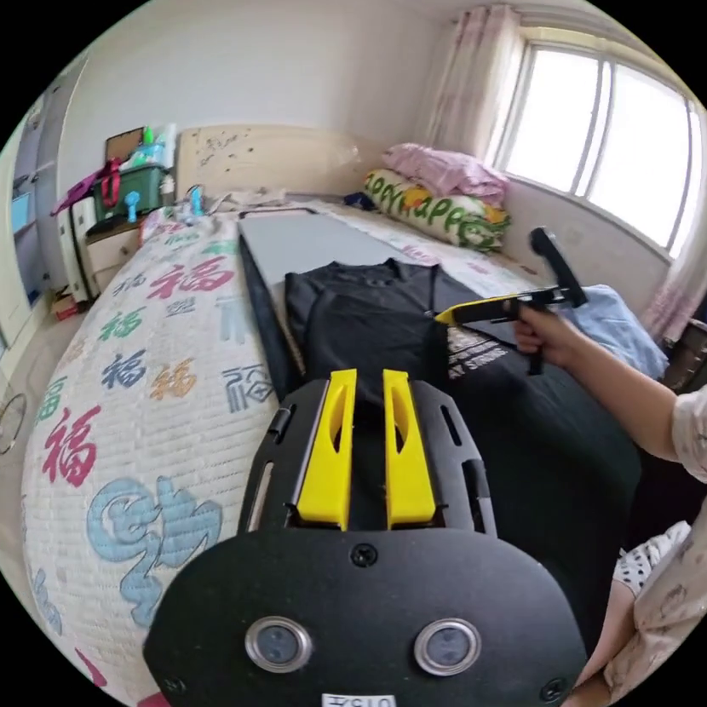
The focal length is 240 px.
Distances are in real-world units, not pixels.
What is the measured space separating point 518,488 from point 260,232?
130.0 cm

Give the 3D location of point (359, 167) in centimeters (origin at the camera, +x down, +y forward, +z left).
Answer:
(-215.8, 231.1, -2.9)

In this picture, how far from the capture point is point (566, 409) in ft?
1.263

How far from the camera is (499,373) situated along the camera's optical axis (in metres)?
0.446

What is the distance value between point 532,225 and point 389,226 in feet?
4.190

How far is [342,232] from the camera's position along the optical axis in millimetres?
1156

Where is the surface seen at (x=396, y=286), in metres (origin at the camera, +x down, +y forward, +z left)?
(-0.195, 0.677, -0.124)

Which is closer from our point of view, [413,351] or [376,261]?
[413,351]

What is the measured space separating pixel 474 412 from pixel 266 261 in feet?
2.432

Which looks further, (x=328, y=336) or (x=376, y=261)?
(x=376, y=261)

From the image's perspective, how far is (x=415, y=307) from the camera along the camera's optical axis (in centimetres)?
59.6

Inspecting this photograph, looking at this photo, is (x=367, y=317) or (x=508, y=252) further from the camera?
(x=508, y=252)

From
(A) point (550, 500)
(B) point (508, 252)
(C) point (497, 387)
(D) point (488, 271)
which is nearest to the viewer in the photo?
(A) point (550, 500)

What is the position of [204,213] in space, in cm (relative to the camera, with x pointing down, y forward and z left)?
(-110.9, 150.7, 118.7)

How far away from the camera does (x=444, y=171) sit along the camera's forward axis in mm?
1444

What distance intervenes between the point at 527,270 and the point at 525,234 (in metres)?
0.347

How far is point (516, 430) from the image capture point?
0.340 meters

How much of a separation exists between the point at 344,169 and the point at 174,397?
2.902m

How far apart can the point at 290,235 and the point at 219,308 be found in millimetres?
652

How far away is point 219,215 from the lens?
4.740 ft

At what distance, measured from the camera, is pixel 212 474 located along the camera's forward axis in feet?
0.844

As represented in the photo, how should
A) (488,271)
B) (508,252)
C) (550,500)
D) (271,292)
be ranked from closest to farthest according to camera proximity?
(550,500), (271,292), (488,271), (508,252)

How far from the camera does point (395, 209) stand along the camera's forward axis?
189.2 centimetres
